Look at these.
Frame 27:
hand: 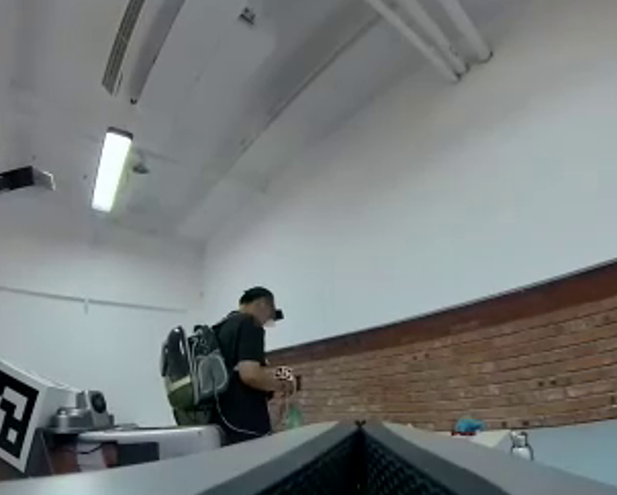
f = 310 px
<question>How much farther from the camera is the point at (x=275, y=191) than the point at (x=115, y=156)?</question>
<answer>roughly 0.73 m</answer>
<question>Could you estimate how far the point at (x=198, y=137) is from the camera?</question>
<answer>roughly 2.74 m</answer>
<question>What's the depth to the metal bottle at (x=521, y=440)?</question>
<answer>roughly 0.64 m</answer>
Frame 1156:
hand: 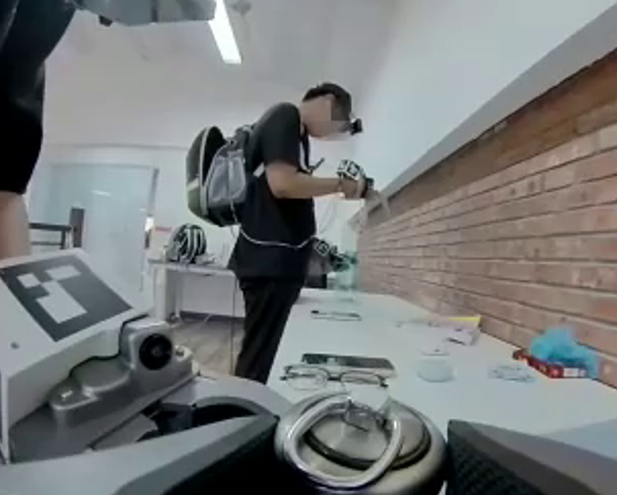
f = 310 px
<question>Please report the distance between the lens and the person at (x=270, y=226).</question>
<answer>roughly 1.06 m</answer>
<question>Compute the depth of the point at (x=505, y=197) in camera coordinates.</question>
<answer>roughly 0.77 m</answer>
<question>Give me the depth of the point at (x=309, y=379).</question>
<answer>roughly 0.38 m</answer>
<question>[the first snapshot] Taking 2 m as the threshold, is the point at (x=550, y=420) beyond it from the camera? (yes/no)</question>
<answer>no</answer>
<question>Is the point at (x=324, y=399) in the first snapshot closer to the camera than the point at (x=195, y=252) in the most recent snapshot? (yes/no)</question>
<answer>yes</answer>
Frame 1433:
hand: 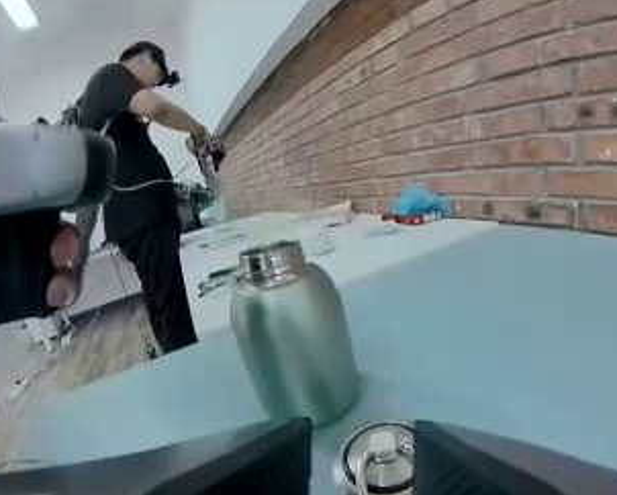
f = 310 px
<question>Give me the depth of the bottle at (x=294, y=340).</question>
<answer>roughly 0.17 m</answer>
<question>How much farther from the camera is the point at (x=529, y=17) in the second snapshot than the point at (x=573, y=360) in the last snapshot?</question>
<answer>0.34 m</answer>
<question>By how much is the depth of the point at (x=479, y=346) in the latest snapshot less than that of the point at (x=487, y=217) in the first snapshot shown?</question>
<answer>1.09 m</answer>
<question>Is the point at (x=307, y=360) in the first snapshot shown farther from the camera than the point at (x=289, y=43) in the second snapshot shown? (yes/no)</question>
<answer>no</answer>
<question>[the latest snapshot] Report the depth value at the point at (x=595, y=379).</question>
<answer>roughly 0.14 m</answer>
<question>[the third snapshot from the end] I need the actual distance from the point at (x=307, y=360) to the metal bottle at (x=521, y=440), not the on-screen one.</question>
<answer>roughly 1.83 m</answer>
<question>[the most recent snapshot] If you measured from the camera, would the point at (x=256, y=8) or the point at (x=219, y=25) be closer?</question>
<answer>the point at (x=256, y=8)</answer>
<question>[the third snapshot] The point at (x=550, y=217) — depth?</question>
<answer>roughly 0.44 m</answer>
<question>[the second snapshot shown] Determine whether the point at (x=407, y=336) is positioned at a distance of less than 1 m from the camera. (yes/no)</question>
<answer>yes</answer>
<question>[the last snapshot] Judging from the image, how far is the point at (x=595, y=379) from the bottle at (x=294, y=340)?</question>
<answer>roughly 0.20 m</answer>
